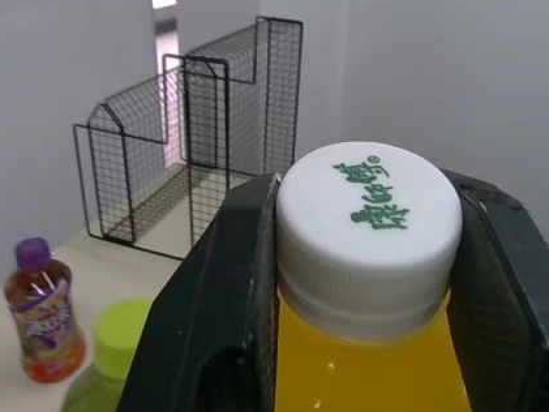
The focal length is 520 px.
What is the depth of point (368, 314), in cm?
7.9
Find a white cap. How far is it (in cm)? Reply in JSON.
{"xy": [368, 214], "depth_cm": 8.2}
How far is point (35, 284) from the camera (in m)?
0.489
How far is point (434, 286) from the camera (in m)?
0.078
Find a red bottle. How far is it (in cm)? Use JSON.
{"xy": [38, 290], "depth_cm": 48.8}
